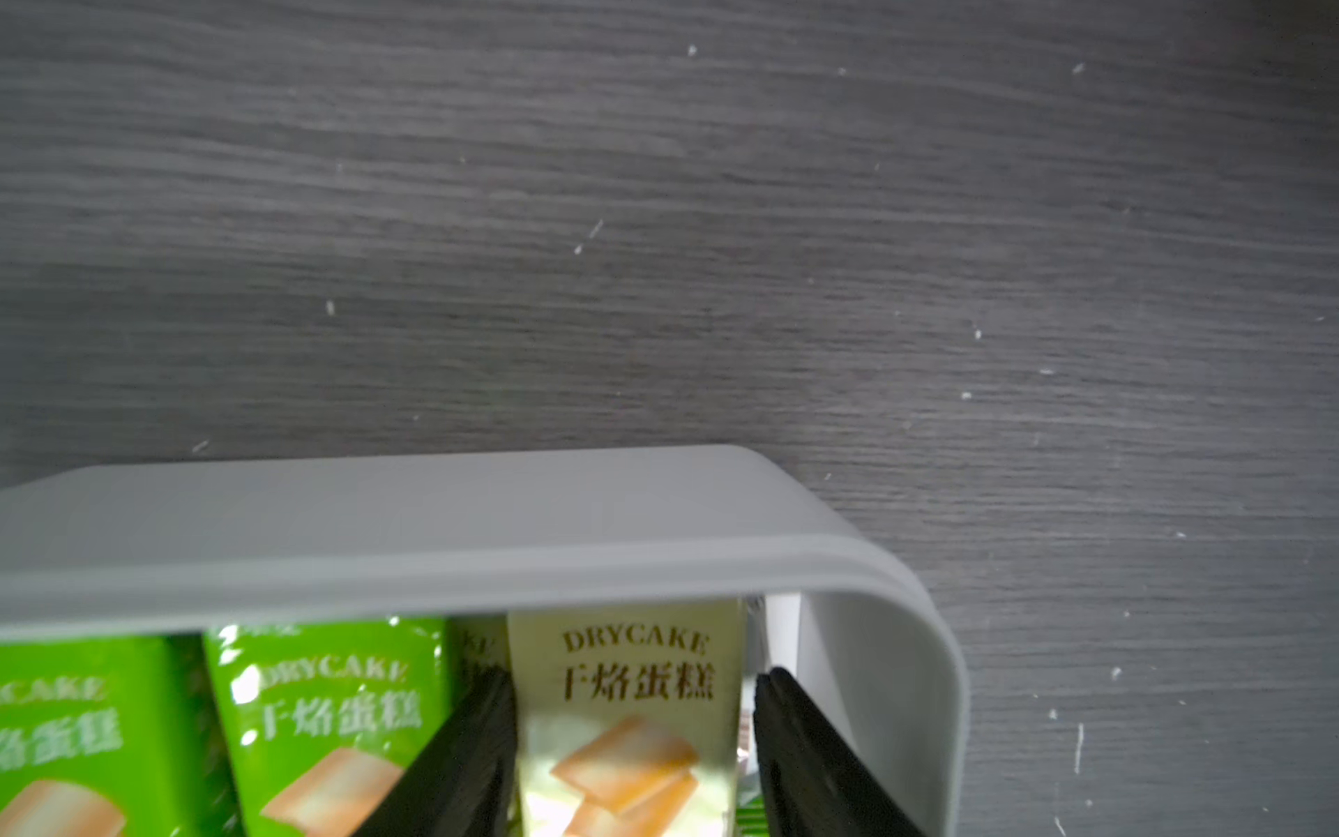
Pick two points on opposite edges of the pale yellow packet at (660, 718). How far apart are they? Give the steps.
Real size ≈ 4.0 cm
Edges: (517, 718), (738, 718)
Apparent size = 738 − 517 = 221 px
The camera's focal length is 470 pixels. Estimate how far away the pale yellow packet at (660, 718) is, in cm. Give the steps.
Depth = focal length × real size ÷ apparent size = 470 × 4.0 ÷ 221 = 8.5 cm
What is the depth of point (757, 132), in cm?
10.2
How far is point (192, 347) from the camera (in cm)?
10.3
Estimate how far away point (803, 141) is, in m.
0.103
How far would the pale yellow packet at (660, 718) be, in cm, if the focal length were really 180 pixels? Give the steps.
Depth = focal length × real size ÷ apparent size = 180 × 4.0 ÷ 221 = 3.3 cm
